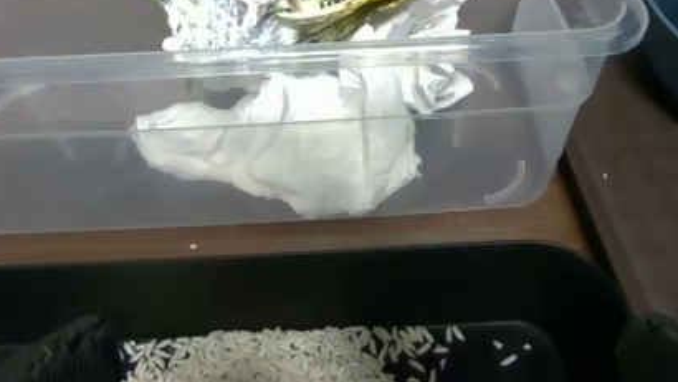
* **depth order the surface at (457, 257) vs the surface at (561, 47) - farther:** The surface at (457, 257).
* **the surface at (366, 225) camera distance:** 23.9 cm.
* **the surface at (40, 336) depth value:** 21.0 cm.
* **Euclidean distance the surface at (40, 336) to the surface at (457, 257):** 15.8 cm.
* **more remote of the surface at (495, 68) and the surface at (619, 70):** The surface at (619, 70).
